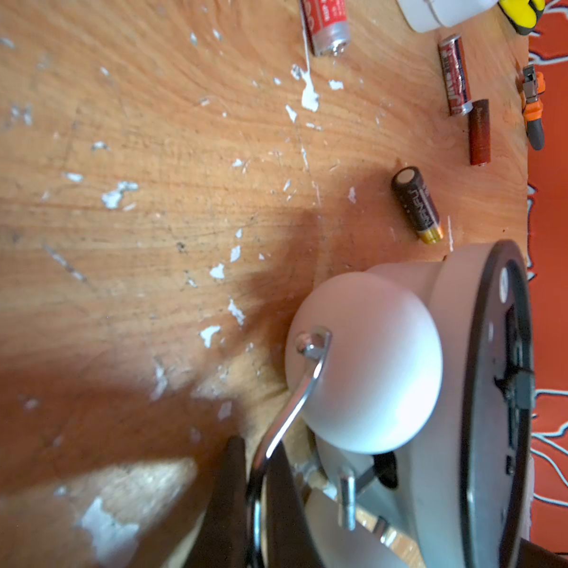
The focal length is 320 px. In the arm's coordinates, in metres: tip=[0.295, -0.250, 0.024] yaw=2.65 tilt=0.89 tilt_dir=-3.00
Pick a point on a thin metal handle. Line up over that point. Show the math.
Thin metal handle: at (313, 344)
Spot straight below the gripper: (245, 444)
Offset right in the image ~ 0.006 m
Offset up in the image ~ 0.031 m
Image right, in the arm's axes = (cos(yaw), sin(yaw)) = (cos(2.65), sin(2.65)) = (-0.882, 0.472)
Image up, in the arm's axes = (-sin(yaw), cos(yaw)) = (-0.472, -0.882)
Move = offset right * image right + offset up * image up = 0.006 * (-0.882, 0.472) + 0.031 * (-0.472, -0.882) = (-0.020, -0.025) m
Target = tip + move = (0.295, -0.250) + (-0.020, -0.025) = (0.275, -0.275) m
Length of the move = sqrt((-0.020)**2 + (-0.025)**2) = 0.032 m
Already lined up (within 0.02 m)? 0.032 >= 0.02, so no
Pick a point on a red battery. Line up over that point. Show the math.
Red battery: at (322, 26)
Spot straight below the gripper: (245, 444)
Offset right in the image ~ 0.026 m
Offset up in the image ~ 0.133 m
Image right, in the arm's axes = (cos(yaw), sin(yaw)) = (cos(2.65), sin(2.65)) = (-0.882, 0.472)
Image up, in the arm's axes = (-sin(yaw), cos(yaw)) = (-0.472, -0.882)
Move = offset right * image right + offset up * image up = 0.026 * (-0.882, 0.472) + 0.133 * (-0.472, -0.882) = (-0.086, -0.105) m
Target = tip + move = (0.295, -0.250) + (-0.086, -0.105) = (0.209, -0.355) m
Length of the move = sqrt((-0.086)**2 + (-0.105)**2) = 0.136 m
Already lined up (within 0.02 m)? 0.136 >= 0.02, so no
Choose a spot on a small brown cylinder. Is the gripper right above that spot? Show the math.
Small brown cylinder: at (480, 127)
Spot straight below the gripper: (245, 444)
Offset right in the image ~ 0.245 m
Offset up in the image ~ 0.167 m
Image right, in the arm's axes = (cos(yaw), sin(yaw)) = (cos(2.65), sin(2.65)) = (-0.882, 0.472)
Image up, in the arm's axes = (-sin(yaw), cos(yaw)) = (-0.472, -0.882)
Move = offset right * image right + offset up * image up = 0.245 * (-0.882, 0.472) + 0.167 * (-0.472, -0.882) = (-0.295, -0.032) m
Target = tip + move = (0.295, -0.250) + (-0.295, -0.032) = (0.000, -0.282) m
Length of the move = sqrt((-0.295)**2 + (-0.032)**2) = 0.297 m
Lined up (within 0.02 m)? 0.297 >= 0.02, so no
